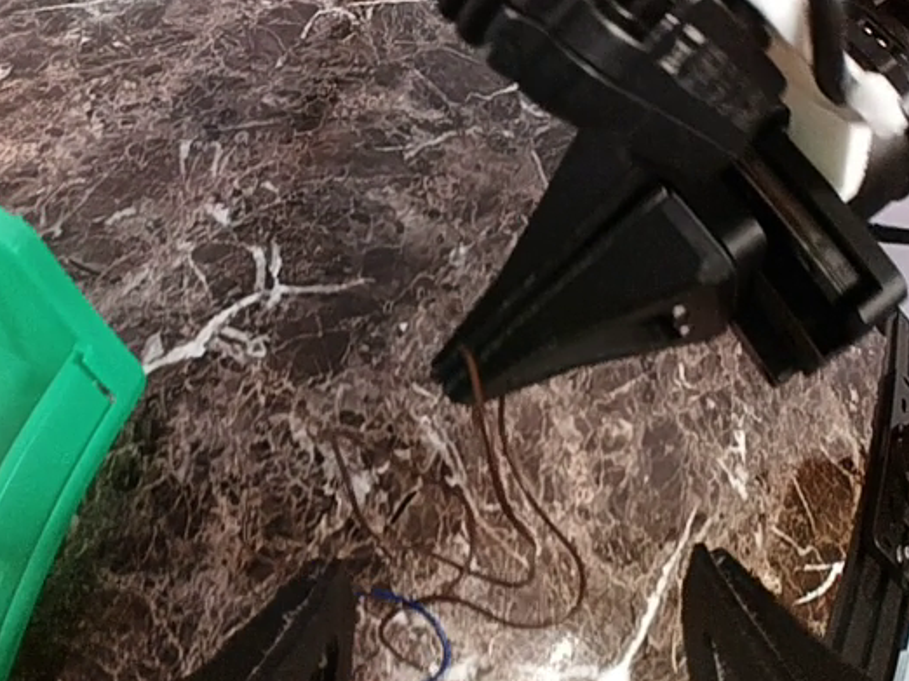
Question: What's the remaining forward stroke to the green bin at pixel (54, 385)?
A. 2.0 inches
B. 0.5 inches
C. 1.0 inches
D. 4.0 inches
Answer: A.

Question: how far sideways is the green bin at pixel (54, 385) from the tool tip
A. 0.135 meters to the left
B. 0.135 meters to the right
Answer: A.

